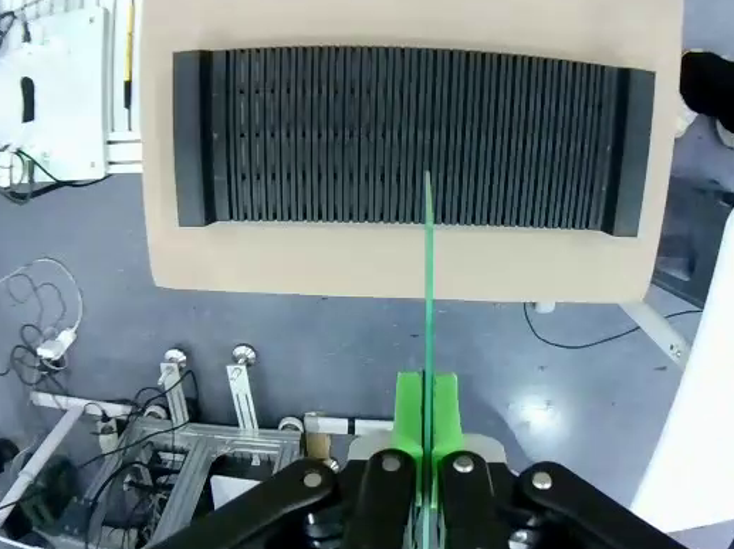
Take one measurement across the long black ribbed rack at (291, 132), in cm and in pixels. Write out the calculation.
Actual size ≈ 17.7 cm
Edge pixels: (410, 223), (414, 48)
Size in the image = √((414 - 410)² + (223 - 48)²) = 175 px
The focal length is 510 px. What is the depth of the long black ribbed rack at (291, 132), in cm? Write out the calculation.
Distance = focal length × actual size / size in the image = 510 × 17.7 / 175 = 51.6 cm
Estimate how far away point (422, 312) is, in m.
1.58
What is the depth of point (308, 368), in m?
1.62
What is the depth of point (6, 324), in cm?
150.8
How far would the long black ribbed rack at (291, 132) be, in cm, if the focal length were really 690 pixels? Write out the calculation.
Distance = focal length × actual size / size in the image = 690 × 17.7 / 175 = 69.8 cm
